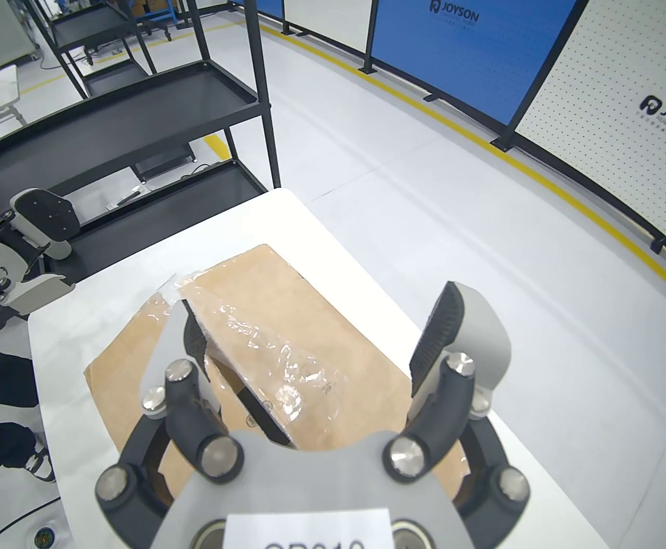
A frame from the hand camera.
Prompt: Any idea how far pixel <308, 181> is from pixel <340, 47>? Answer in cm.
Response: 205.8 cm

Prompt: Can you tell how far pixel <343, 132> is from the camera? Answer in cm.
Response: 184.0 cm

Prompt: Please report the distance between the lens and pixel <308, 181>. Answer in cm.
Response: 156.7 cm

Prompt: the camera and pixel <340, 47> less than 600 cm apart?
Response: Yep

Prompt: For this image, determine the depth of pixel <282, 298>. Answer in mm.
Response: 277 mm

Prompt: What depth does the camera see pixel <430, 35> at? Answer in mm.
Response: 1762 mm

